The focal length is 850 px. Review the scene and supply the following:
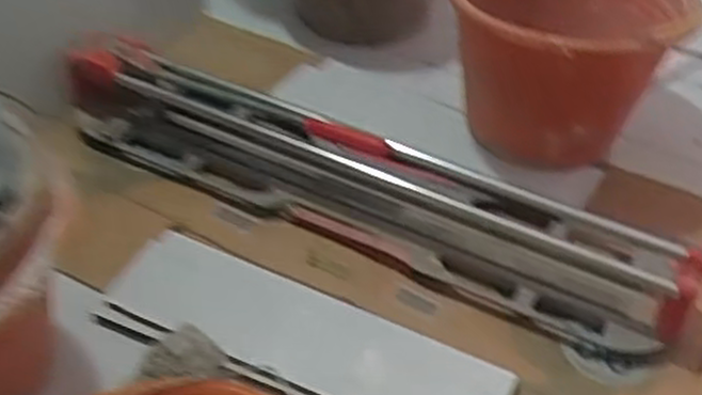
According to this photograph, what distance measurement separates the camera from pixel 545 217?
93.8 cm

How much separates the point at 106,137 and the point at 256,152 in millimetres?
186

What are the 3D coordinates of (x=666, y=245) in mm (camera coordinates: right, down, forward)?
(321, 48, 849)

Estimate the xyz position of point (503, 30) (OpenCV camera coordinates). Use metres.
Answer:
(0.156, -0.172, 0.866)

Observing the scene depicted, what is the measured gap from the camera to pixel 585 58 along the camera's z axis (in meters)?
0.870

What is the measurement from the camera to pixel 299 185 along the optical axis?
3.206ft

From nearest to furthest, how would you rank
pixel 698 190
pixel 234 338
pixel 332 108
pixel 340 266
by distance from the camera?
pixel 234 338
pixel 340 266
pixel 698 190
pixel 332 108

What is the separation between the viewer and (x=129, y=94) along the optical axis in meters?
1.032

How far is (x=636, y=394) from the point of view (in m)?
0.812

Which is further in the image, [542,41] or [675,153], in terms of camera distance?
[675,153]

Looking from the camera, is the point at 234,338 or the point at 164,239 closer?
the point at 234,338

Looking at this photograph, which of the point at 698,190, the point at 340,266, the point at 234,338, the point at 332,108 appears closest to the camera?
the point at 234,338

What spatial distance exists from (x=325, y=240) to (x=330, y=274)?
0.140 feet

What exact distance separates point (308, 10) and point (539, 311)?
0.578 metres

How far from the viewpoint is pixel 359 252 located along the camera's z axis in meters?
0.921

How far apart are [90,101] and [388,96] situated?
376mm

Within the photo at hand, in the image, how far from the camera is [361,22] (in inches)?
48.09

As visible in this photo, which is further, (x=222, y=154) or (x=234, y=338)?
(x=222, y=154)

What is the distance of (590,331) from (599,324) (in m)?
0.012

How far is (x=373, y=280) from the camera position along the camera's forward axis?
2.947ft

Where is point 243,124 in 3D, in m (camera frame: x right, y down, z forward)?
(-0.127, -0.086, 1.013)

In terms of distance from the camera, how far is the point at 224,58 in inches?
48.30

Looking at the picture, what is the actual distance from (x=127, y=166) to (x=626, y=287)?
586mm
